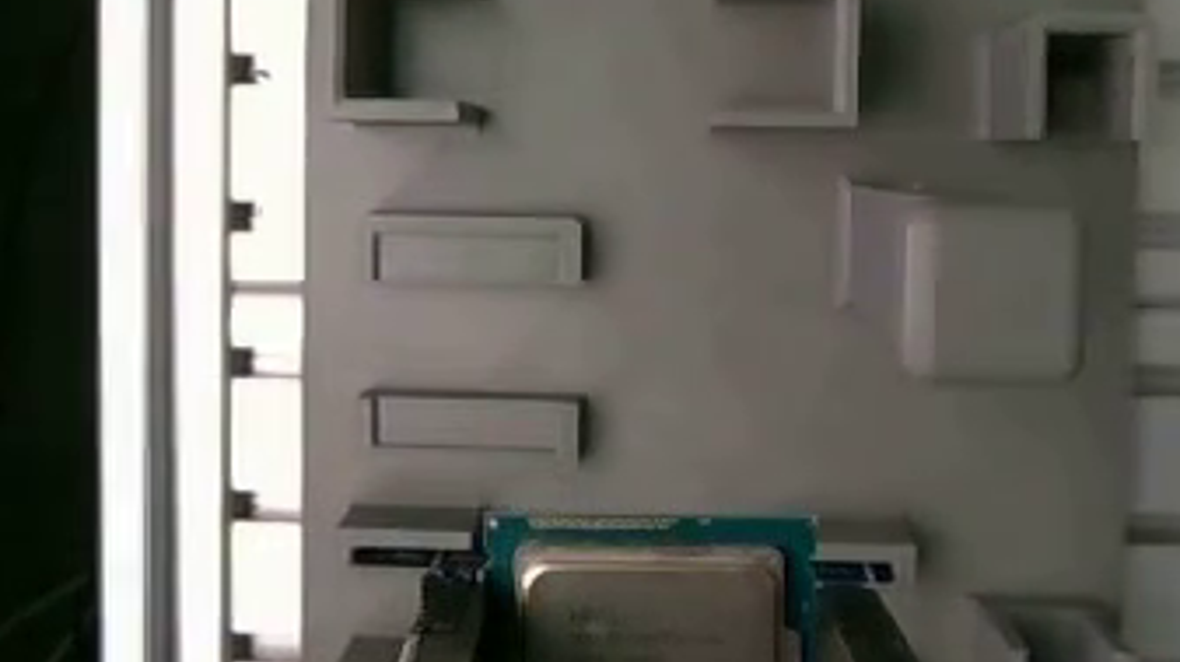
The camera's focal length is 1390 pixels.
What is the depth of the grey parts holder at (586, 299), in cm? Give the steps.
Real size: about 21.7 cm
Edges: (306, 322), (1132, 322)
Size in the image = 1132 - 306 = 826 px
Distance = focal length * real size / size in the image = 1390 * 21.7 / 826 = 36.5 cm
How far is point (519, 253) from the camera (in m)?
0.357
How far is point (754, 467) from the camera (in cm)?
36.6
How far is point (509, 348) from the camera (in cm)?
36.5
